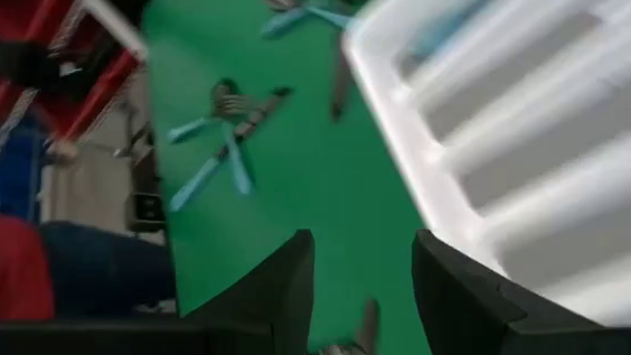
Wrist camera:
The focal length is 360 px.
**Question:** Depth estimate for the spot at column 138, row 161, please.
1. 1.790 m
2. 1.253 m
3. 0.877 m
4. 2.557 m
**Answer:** 4. 2.557 m

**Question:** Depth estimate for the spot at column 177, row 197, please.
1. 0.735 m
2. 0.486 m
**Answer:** 2. 0.486 m

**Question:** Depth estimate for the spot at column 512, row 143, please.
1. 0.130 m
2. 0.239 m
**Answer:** 2. 0.239 m

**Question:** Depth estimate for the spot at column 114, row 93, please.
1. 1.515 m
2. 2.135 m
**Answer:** 2. 2.135 m

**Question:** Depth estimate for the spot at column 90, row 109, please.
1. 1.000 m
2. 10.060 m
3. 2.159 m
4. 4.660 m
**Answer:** 3. 2.159 m

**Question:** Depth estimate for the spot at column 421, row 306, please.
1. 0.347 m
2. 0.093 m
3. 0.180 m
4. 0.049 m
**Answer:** 2. 0.093 m

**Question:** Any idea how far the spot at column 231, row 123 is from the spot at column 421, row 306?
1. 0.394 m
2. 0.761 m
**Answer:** 1. 0.394 m

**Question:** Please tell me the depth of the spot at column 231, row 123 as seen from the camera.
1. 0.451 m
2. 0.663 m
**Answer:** 1. 0.451 m

